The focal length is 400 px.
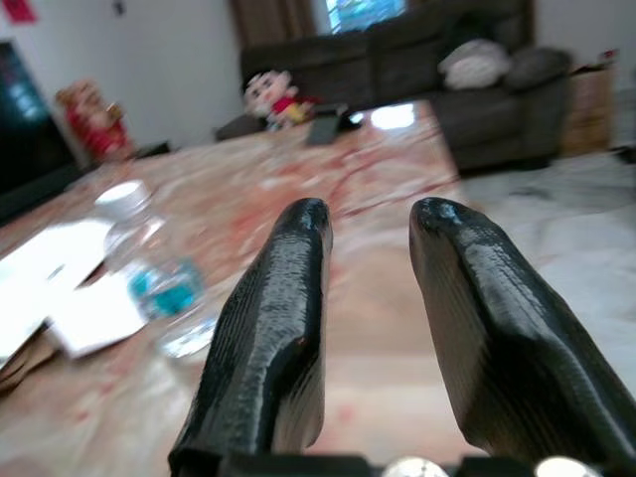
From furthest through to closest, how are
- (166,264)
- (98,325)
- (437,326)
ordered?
(98,325), (166,264), (437,326)

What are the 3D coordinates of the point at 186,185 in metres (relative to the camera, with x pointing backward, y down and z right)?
(-0.753, -0.095, -0.239)

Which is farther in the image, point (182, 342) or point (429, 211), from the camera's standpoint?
point (182, 342)

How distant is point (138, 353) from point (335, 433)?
195 millimetres

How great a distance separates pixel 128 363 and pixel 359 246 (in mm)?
229

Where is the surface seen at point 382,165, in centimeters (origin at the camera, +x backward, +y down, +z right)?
(-58.4, -10.3, 9.8)

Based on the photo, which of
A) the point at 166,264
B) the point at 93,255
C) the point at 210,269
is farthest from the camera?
the point at 93,255

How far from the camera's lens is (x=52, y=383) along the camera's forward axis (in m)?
0.33

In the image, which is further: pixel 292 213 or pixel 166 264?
pixel 166 264

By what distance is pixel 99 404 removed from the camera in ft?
0.97

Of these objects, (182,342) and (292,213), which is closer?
(292,213)

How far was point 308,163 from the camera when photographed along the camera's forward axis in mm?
678

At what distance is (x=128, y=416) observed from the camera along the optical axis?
0.28m

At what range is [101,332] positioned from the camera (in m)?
0.35

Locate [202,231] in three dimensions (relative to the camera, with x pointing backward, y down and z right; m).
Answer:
(-0.536, -0.007, -0.149)

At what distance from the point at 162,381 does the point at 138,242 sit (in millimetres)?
107

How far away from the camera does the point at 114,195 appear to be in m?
0.27

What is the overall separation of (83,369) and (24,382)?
53 millimetres

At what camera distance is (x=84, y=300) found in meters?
0.39

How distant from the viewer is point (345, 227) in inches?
17.51

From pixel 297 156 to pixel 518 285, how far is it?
69.5cm

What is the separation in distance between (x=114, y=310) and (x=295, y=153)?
18.21 inches

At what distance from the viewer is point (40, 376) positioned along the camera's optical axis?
0.34 meters
